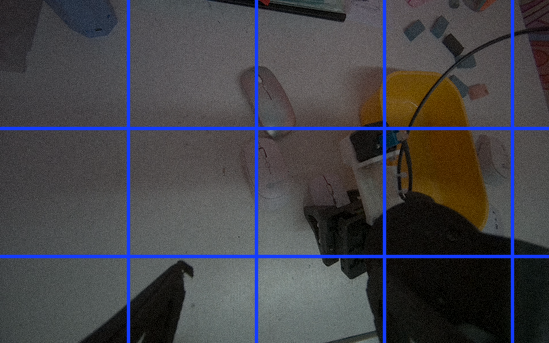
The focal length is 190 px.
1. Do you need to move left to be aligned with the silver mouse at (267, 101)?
yes
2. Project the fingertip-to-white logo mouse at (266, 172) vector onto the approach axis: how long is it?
17.1cm or so.
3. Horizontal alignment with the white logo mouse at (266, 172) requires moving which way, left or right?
The answer is left.
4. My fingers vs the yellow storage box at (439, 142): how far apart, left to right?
30.5cm to the right, approximately.
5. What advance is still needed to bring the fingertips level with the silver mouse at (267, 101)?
I'd say 24.7cm.
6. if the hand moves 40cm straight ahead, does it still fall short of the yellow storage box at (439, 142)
no
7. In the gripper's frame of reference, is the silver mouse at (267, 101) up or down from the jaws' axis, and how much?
Nudge it 4.2cm up.
